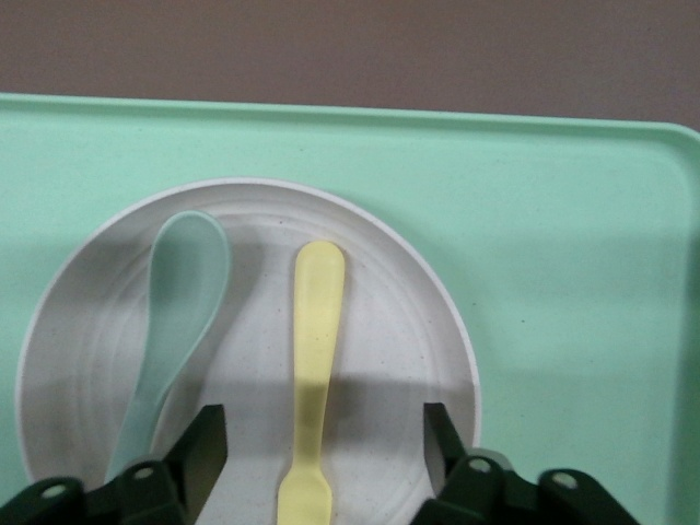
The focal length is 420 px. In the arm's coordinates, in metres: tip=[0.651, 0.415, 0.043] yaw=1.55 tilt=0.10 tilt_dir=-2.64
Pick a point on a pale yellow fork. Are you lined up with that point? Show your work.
Pale yellow fork: at (317, 327)
Spot straight below the gripper: (331, 392)
Gap right in the image ≈ -0.007 m
Gap up in the image ≈ 0.030 m
Image right, in the arm's axes = (cos(yaw), sin(yaw)) = (cos(1.55), sin(1.55)) = (0.021, 1.000)
Image up, in the arm's axes = (-sin(yaw), cos(yaw)) = (-1.000, 0.021)
Move = gap right · image right + gap up · image up = -0.007 · (0.021, 1.000) + 0.030 · (-1.000, 0.021) = (-0.030, -0.006) m
Target = tip + move = (0.651, 0.415) + (-0.030, -0.006) = (0.621, 0.409) m
Distance to move = √((-0.030)² + (-0.006)²) = 0.031 m
Lined up (within 0.02 m)? 0.031 ≥ 0.02, so no
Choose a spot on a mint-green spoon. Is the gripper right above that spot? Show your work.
Mint-green spoon: at (179, 296)
Spot straight below the gripper: (331, 392)
Gap right in the image ≈ -0.068 m
Gap up in the image ≈ 0.045 m
Image right, in the arm's axes = (cos(yaw), sin(yaw)) = (cos(1.55), sin(1.55)) = (0.021, 1.000)
Image up, in the arm's axes = (-sin(yaw), cos(yaw)) = (-1.000, 0.021)
Move = gap right · image right + gap up · image up = -0.068 · (0.021, 1.000) + 0.045 · (-1.000, 0.021) = (-0.046, -0.067) m
Target = tip + move = (0.651, 0.415) + (-0.046, -0.067) = (0.605, 0.348) m
Distance to move = √((-0.046)² + (-0.067)²) = 0.081 m
Lined up (within 0.02 m)? 0.081 ≥ 0.02, so no
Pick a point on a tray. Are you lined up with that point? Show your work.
Tray: at (569, 273)
Spot straight below the gripper: (331, 392)
Gap right in the image ≈ 0.112 m
Gap up in the image ≈ 0.053 m
Image right, in the arm's axes = (cos(yaw), sin(yaw)) = (cos(1.55), sin(1.55)) = (0.021, 1.000)
Image up, in the arm's axes = (-sin(yaw), cos(yaw)) = (-1.000, 0.021)
Move = gap right · image right + gap up · image up = 0.112 · (0.021, 1.000) + 0.053 · (-1.000, 0.021) = (-0.051, 0.113) m
Target = tip + move = (0.651, 0.415) + (-0.051, 0.113) = (0.600, 0.528) m
Distance to move = √((-0.051)² + 0.113²) = 0.124 m
Lined up (within 0.02 m)? 0.124 ≥ 0.02, so no
